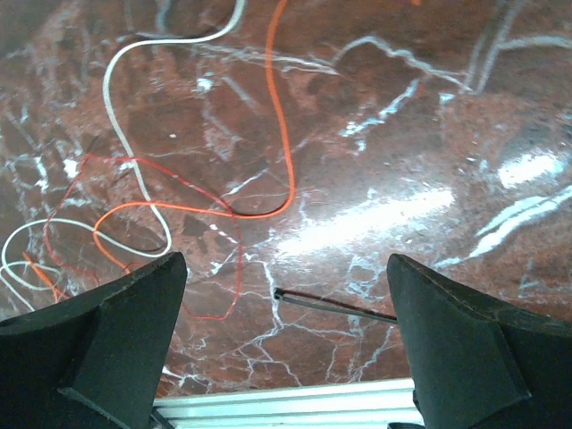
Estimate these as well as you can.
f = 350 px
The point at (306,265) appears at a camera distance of 0.297 metres.
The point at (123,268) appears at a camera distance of 0.378 metres.
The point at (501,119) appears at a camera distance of 0.196 metres.
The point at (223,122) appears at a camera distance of 0.251 metres.
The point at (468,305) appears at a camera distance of 0.085 metres.
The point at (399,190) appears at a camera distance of 0.237 metres.
